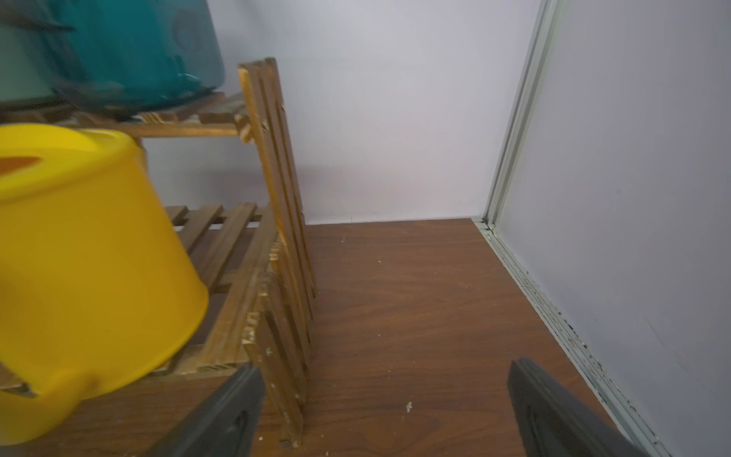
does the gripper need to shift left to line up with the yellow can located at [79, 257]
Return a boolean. True
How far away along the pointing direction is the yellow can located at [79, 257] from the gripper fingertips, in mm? 37 millimeters forward.
